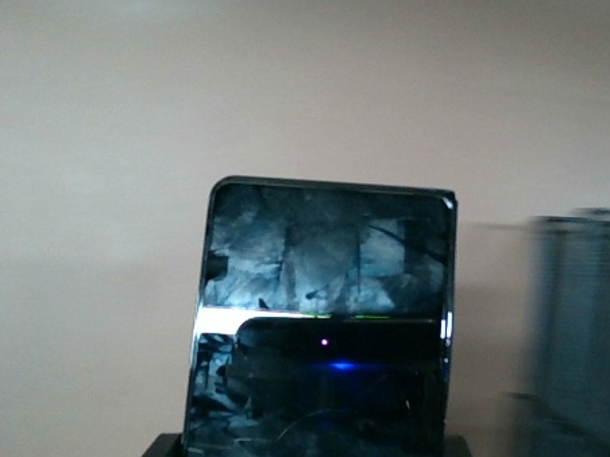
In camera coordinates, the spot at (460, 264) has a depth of 15 inches.
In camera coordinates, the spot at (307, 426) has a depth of 5 inches.
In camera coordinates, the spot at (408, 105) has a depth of 15 inches.
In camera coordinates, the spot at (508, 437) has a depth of 15 inches.
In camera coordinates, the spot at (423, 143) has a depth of 15 inches.
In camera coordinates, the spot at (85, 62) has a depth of 15 inches.
